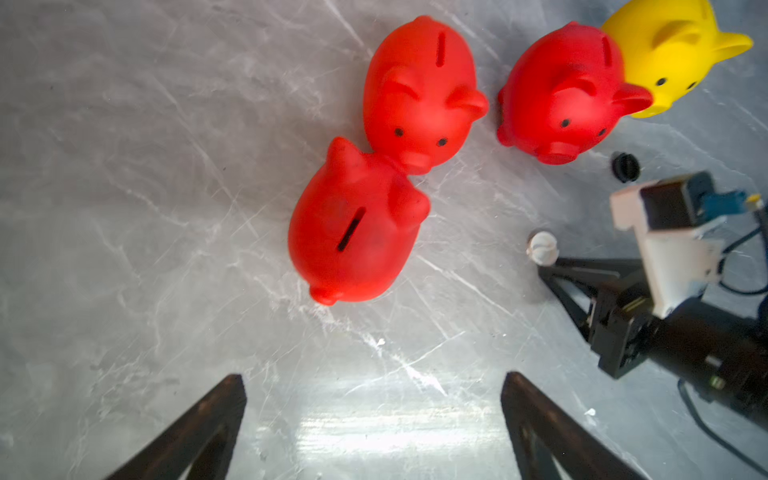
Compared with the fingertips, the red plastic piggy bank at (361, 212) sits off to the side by 0.4 inches left.
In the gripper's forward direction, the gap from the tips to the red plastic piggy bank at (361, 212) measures 4.3 inches.
